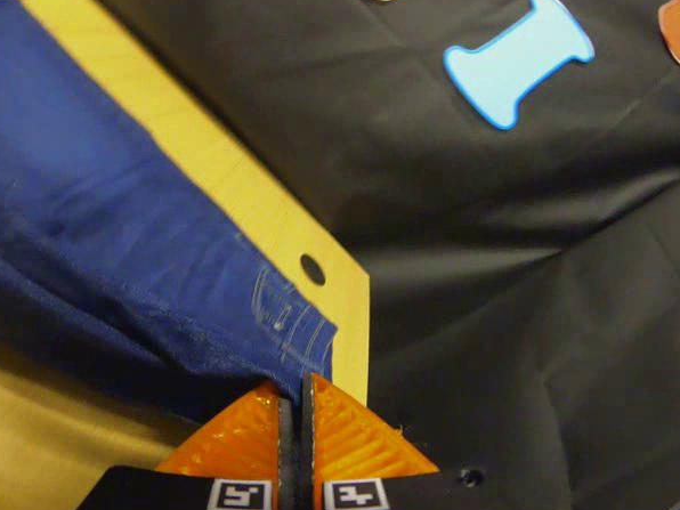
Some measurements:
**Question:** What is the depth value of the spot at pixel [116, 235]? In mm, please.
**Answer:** roughly 263 millimeters

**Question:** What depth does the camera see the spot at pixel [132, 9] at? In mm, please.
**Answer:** roughly 397 millimeters

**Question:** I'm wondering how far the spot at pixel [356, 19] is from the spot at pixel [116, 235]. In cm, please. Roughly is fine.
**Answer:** roughly 45 centimeters

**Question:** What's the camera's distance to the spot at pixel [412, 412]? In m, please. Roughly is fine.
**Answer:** roughly 0.75 meters

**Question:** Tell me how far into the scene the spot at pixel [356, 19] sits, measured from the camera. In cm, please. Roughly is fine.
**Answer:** roughly 42 centimeters

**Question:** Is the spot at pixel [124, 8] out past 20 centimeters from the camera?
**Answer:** yes

